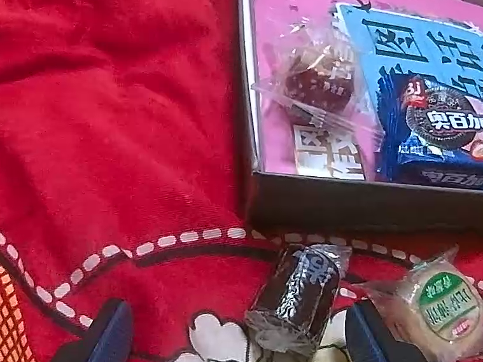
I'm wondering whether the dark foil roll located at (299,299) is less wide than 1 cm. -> No.
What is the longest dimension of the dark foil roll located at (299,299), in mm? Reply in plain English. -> A ruler laid along the dark foil roll located at (299,299) would read about 38 mm.
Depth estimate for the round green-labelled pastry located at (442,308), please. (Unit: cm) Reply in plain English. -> The estimated depth of the round green-labelled pastry located at (442,308) from the camera is 12.2 cm.
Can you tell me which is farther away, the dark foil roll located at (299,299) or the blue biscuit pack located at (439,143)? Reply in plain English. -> Of the dark foil roll located at (299,299) and the blue biscuit pack located at (439,143), the camera is farther from the blue biscuit pack.
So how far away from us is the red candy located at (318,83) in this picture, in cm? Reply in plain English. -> From the lens, the red candy located at (318,83) is about 15.8 cm away.
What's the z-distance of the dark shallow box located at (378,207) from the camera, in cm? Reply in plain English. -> Looking through the camera, the dark shallow box located at (378,207) is about 13.8 cm away.
